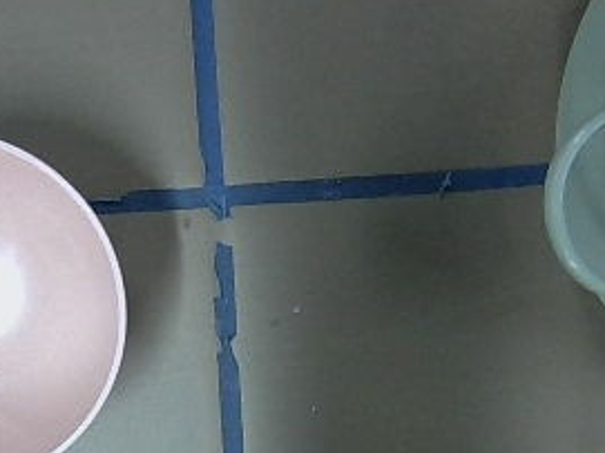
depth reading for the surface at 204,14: 476 millimetres
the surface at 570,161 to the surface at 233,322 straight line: 180 millimetres
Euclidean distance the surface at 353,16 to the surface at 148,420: 208 millimetres
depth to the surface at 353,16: 480 millimetres
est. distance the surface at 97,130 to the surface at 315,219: 109 millimetres
